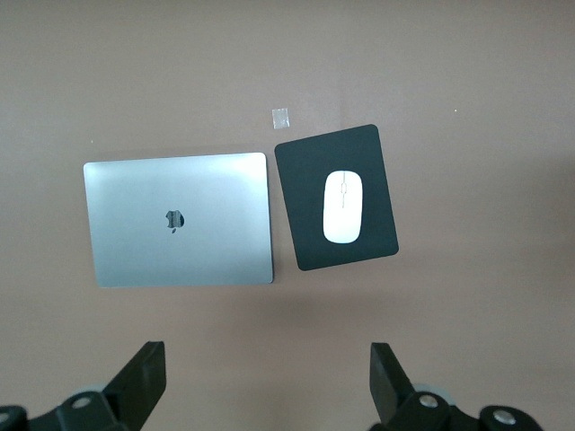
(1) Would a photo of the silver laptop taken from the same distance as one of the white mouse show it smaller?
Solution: No.
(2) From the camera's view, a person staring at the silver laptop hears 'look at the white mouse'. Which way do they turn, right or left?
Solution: Right.
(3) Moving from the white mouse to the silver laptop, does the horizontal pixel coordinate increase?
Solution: No.
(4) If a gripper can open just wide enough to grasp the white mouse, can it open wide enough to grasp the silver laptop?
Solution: No.
